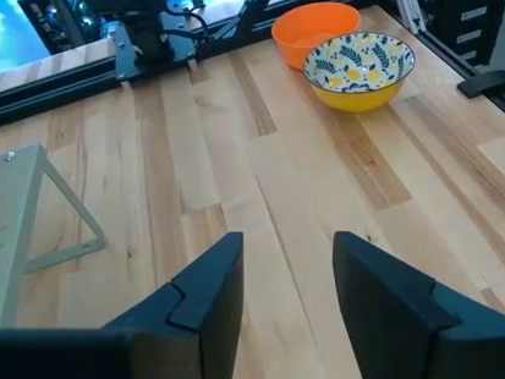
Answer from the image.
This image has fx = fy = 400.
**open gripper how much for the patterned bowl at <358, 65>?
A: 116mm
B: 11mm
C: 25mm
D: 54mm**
A

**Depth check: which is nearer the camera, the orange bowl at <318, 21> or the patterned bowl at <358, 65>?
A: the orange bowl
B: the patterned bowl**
B

